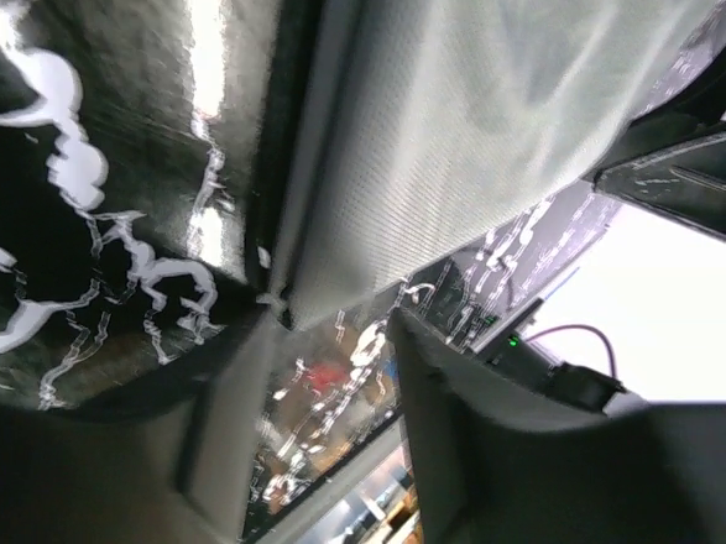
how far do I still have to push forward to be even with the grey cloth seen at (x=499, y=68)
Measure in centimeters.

4.5 cm.

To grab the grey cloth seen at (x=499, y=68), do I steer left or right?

Right.

